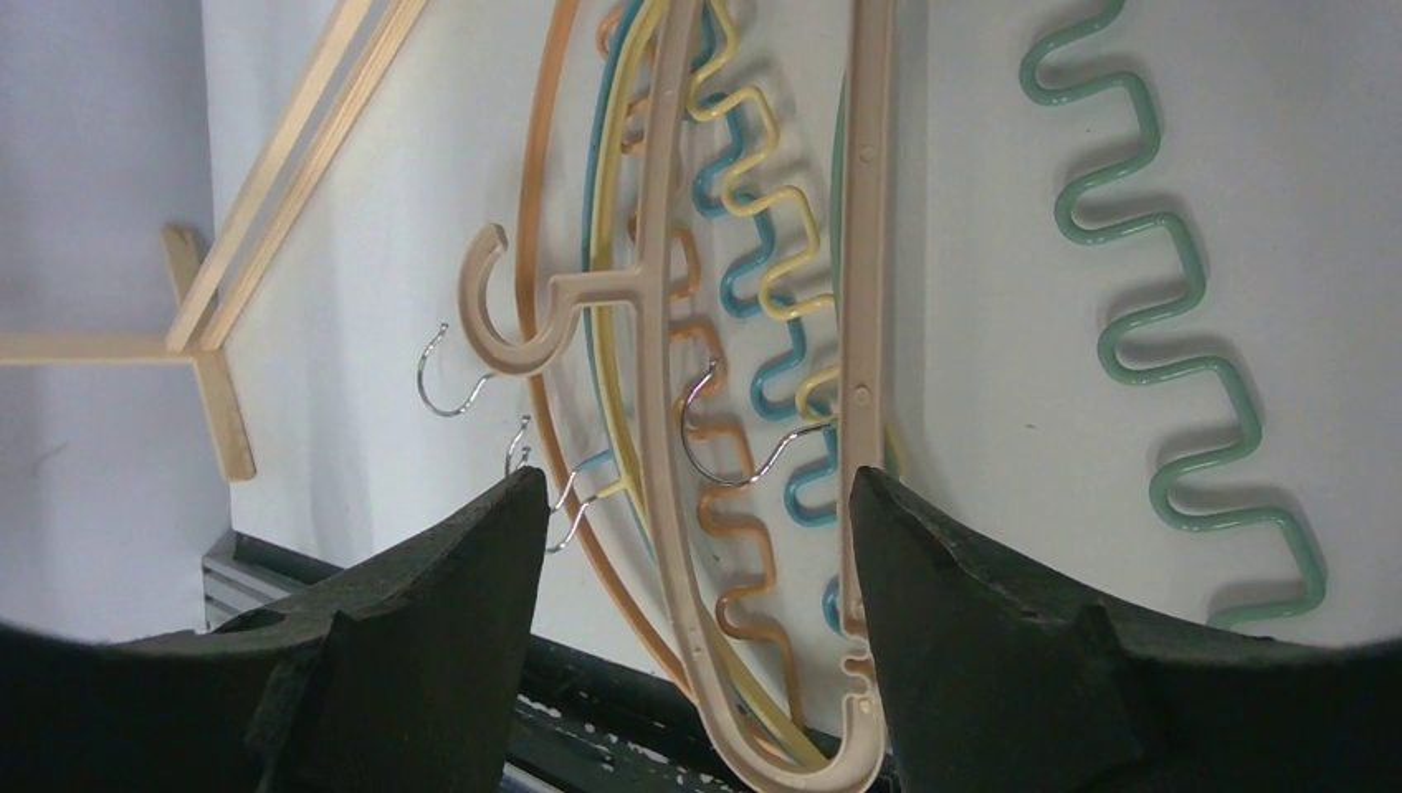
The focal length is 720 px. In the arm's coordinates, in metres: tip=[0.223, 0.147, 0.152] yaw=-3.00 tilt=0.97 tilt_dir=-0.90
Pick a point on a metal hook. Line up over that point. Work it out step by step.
Metal hook: pixel (820, 425)
Spot straight below the gripper: (939, 409)
Offset right in the image: about -0.047 m
Offset up in the image: about -0.008 m
Image right, in the arm's axes = (cos(yaw), sin(yaw)) = (cos(-3.00), sin(-3.00)) = (-0.990, -0.141)
Image up, in the arm's axes = (-sin(yaw), cos(yaw)) = (0.141, -0.990)
Move = offset right * image right + offset up * image up = -0.047 * (-0.990, -0.141) + (-0.008) * (0.141, -0.990) = (0.045, 0.015) m
Goal = tip + move = (0.223, 0.147) + (0.045, 0.015) = (0.268, 0.162) m
Distance to move = sqrt(0.045^2 + 0.015^2) = 0.047 m
Lined up already (within 0.02 m)? 0.047 >= 0.02, so no
